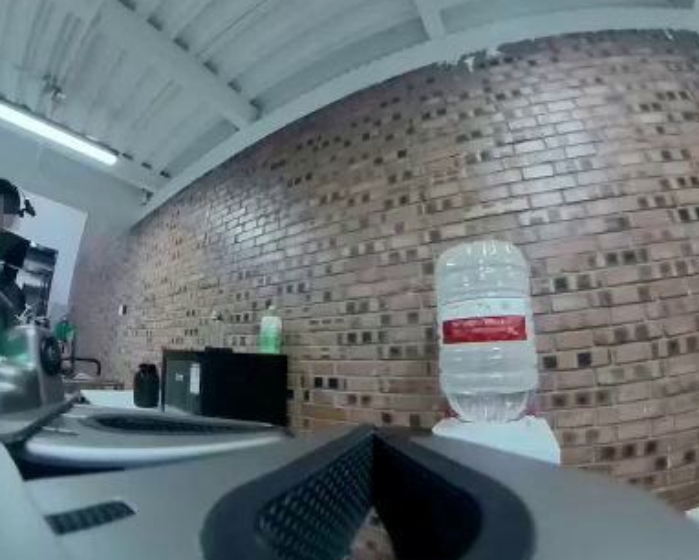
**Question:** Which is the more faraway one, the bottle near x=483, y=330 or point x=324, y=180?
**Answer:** Point x=324, y=180 lies farther out.

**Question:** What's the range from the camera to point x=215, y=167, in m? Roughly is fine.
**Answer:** Depth: 2.00 m.

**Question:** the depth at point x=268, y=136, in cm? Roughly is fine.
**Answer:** 171 cm, roughly.

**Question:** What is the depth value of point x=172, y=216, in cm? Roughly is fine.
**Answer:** Depth: 222 cm.

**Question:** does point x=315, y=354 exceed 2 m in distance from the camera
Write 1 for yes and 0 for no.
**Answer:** 0

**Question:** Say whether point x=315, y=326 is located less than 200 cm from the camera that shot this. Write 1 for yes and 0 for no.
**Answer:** 1

